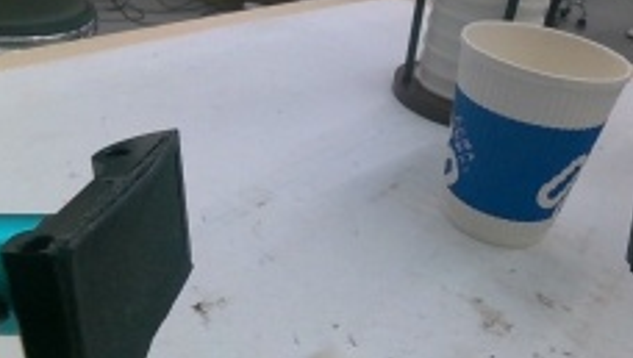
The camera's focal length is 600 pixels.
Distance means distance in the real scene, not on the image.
So how far is the spot at pixel (589, 56) from the spot at pixel (362, 259)? Round it.
15 cm
The spot at pixel (212, 81) to the spot at pixel (387, 123), how far? Round it.
12 cm
Which lies at a shorter distance from the camera: the spot at pixel (387, 123) or the spot at pixel (589, 4)?
the spot at pixel (387, 123)
For this image, is the camera closer to the spot at pixel (212, 81) or not, when compared with the spot at pixel (362, 259)?
no
